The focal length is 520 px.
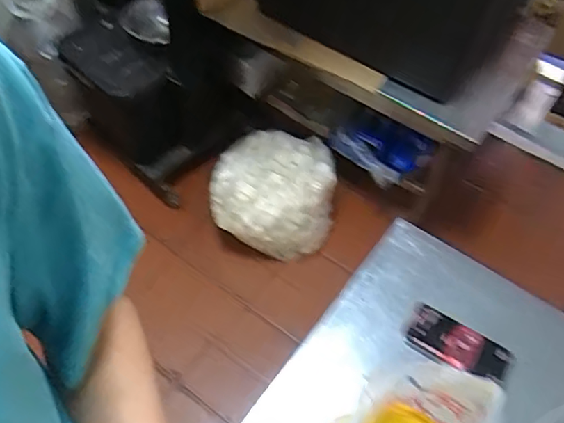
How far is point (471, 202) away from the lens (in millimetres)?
1770

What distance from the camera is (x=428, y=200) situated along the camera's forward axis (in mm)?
1820

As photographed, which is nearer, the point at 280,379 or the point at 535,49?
the point at 280,379

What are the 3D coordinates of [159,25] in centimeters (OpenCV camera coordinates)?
(-39.3, -59.7, 167.2)

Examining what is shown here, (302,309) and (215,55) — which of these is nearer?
(302,309)

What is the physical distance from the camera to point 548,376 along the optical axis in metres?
0.691

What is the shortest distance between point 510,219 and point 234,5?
1.211m

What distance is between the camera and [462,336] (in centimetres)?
73.6

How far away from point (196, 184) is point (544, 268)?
1292 mm

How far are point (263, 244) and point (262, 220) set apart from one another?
0.090m

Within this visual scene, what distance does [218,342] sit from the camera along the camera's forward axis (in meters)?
1.579

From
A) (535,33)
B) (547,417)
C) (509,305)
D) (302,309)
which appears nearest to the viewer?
(547,417)

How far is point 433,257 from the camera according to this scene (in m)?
0.827

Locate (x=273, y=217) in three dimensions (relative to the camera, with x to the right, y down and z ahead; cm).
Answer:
(-2.6, 1.8, 160.4)

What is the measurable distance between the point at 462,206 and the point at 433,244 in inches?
39.90

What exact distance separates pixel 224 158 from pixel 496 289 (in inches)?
42.27

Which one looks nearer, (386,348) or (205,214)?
(386,348)

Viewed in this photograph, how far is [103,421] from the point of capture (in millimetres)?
376

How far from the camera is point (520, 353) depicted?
71.3 cm

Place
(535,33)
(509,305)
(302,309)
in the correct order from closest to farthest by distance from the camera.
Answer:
1. (509,305)
2. (302,309)
3. (535,33)

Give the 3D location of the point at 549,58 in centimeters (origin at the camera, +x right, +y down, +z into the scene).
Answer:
(102.0, -58.5, 199.0)

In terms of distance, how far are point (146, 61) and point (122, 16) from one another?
0.163 m

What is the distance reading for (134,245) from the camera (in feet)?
1.466
